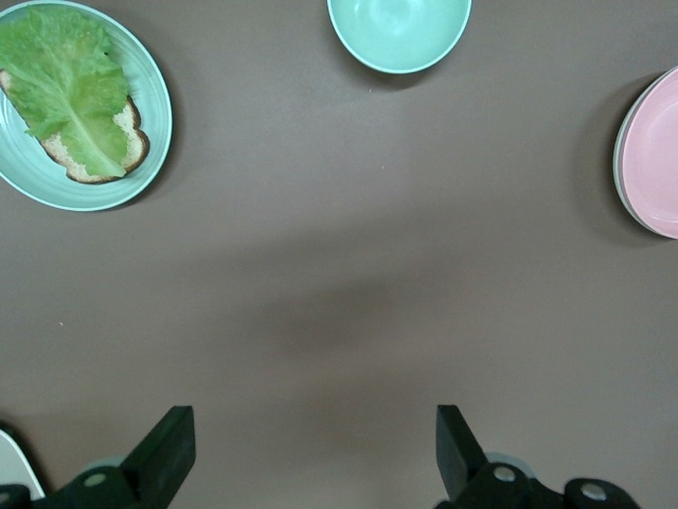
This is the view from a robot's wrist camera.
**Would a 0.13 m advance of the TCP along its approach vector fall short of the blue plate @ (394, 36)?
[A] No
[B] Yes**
[B] Yes

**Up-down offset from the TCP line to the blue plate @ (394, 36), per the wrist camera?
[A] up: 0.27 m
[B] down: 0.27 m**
[A] up: 0.27 m

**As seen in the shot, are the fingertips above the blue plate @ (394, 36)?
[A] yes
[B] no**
[B] no

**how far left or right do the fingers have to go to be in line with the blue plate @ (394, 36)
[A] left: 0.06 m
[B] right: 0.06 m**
[B] right: 0.06 m

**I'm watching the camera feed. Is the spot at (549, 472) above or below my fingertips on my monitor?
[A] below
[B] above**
[A] below

